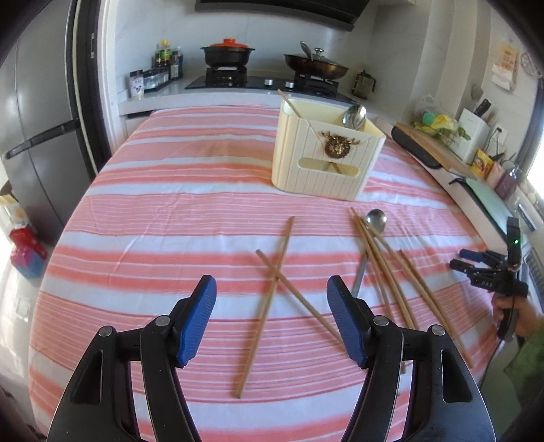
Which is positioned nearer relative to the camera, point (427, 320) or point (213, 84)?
point (427, 320)

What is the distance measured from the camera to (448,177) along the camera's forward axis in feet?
1.393

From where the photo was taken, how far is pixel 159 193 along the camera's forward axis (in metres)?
0.293

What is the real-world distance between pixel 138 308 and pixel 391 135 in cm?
87.5

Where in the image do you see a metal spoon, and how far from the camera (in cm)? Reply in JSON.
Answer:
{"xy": [376, 220], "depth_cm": 29.2}

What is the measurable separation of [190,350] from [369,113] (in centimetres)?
92.9

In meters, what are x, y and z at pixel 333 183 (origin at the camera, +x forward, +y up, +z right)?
(0.316, 0.066, 0.099)

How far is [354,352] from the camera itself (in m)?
0.069

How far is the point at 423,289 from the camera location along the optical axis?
225 millimetres

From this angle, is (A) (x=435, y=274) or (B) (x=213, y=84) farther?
(B) (x=213, y=84)

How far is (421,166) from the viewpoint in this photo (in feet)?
1.786

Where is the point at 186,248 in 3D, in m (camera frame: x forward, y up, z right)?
(0.235, -0.028, -0.099)

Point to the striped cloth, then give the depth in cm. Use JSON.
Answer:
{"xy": [170, 211], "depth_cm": 27.1}

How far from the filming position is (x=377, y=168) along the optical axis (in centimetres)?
44.2

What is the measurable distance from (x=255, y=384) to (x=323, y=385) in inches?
2.48

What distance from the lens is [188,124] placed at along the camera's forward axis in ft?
1.611

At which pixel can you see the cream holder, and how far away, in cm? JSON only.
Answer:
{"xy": [326, 160], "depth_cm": 28.7}

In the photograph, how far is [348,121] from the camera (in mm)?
328

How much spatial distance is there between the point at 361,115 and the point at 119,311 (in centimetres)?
45.1

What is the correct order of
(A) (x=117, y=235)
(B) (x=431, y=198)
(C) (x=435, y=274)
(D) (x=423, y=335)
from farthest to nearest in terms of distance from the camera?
(B) (x=431, y=198)
(C) (x=435, y=274)
(A) (x=117, y=235)
(D) (x=423, y=335)
